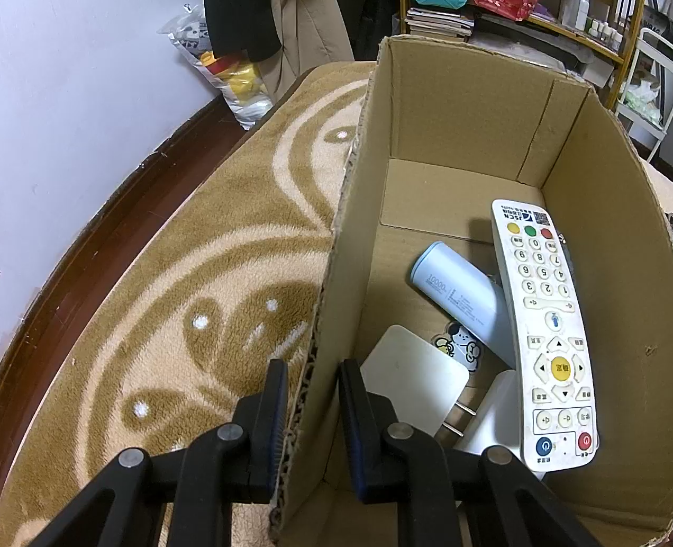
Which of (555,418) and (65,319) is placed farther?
(65,319)

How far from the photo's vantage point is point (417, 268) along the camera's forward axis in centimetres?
17.6

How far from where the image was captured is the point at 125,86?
0.666 m

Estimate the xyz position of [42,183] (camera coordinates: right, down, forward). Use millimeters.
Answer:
(-762, -250, 571)

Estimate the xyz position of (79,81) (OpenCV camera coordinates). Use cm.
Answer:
(-64.6, -50.9, 53.3)

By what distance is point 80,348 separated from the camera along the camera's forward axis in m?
0.205

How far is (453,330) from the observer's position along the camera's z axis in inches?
7.07

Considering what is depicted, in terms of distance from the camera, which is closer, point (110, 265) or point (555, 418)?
point (555, 418)

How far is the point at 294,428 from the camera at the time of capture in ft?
0.245

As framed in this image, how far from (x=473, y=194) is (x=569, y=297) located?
12.0cm

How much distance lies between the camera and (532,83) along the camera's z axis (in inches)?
6.10

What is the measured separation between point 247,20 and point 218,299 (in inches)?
32.02

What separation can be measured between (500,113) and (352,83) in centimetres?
23.6

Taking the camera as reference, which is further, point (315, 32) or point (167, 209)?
point (167, 209)

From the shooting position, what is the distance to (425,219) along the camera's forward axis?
0.219 m

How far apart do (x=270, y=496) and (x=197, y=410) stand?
0.461ft

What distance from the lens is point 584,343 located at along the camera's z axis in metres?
0.118

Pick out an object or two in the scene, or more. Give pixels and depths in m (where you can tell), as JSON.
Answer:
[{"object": "cardboard box", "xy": [598, 236]}, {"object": "white remote", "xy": [547, 342], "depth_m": 0.120}, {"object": "pale blue power bank", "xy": [455, 291], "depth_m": 0.165}, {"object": "white charger plug", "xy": [409, 386], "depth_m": 0.147}]
